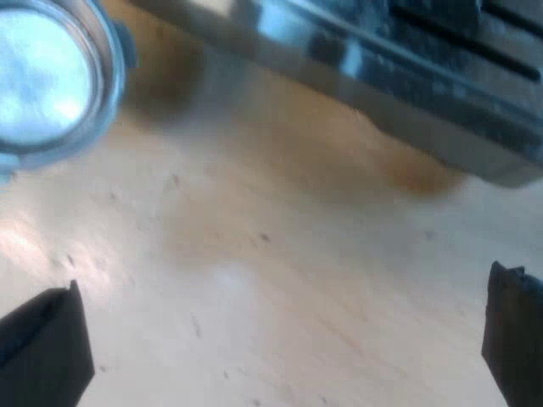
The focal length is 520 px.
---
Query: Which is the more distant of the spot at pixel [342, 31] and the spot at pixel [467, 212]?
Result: the spot at pixel [467, 212]
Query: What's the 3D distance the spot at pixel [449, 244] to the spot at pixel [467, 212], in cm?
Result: 1.9 centimetres
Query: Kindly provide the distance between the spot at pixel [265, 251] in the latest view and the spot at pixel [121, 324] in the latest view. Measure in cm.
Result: 8.1 centimetres
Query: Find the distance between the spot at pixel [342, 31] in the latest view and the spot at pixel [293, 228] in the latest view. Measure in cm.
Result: 10.2 centimetres
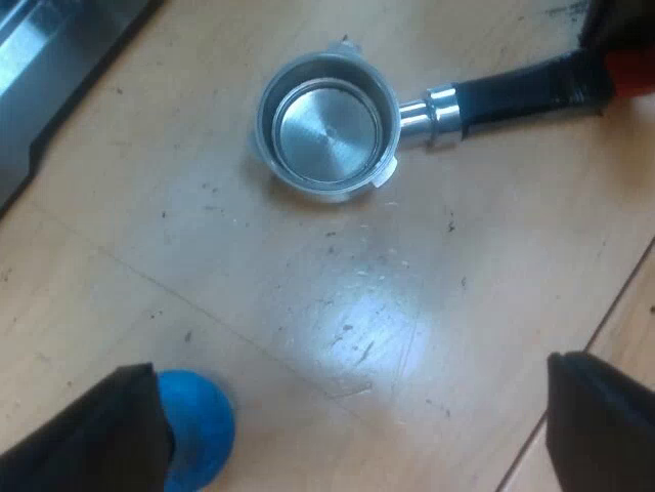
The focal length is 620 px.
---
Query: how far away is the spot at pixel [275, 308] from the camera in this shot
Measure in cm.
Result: 27.6 centimetres
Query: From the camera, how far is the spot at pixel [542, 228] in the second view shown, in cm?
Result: 29.2 centimetres
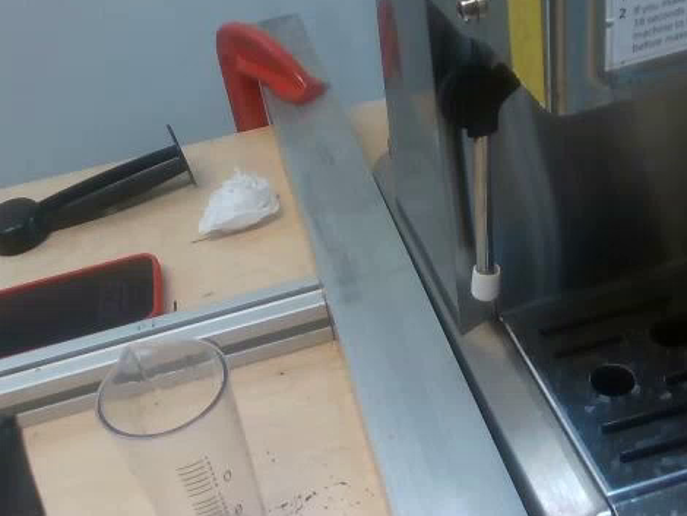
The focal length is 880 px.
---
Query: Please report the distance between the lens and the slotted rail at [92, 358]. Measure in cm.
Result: 49.8 centimetres
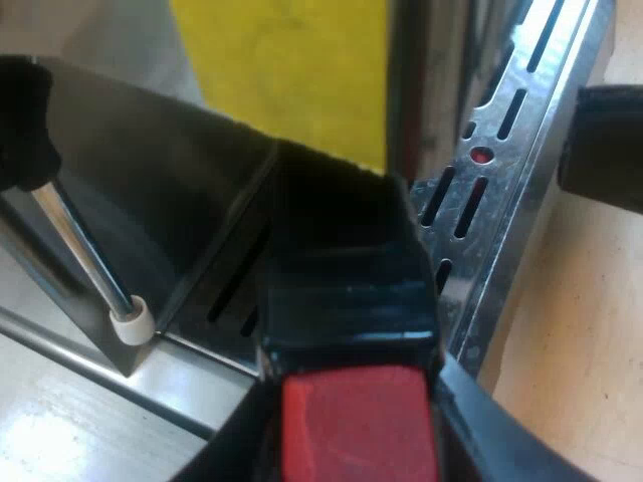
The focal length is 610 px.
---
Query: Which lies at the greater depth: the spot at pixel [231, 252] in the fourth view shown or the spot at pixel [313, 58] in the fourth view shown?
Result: the spot at pixel [231, 252] in the fourth view shown
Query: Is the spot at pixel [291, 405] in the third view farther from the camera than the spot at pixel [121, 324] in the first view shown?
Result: yes
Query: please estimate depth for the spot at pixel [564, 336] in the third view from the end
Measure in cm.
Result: 28.3 centimetres
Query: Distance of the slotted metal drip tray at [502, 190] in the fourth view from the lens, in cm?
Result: 27.7 centimetres
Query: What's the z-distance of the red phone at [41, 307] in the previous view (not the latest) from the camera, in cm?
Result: 55.7 centimetres
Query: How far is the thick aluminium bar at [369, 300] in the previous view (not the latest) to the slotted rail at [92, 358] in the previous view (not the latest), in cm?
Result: 16.2 centimetres
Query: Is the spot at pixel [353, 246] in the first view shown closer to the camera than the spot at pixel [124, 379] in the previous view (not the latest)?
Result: yes
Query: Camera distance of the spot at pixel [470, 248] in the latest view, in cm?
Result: 26.2 centimetres
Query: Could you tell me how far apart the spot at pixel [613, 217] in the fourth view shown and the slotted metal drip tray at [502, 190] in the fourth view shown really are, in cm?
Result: 9.5 centimetres
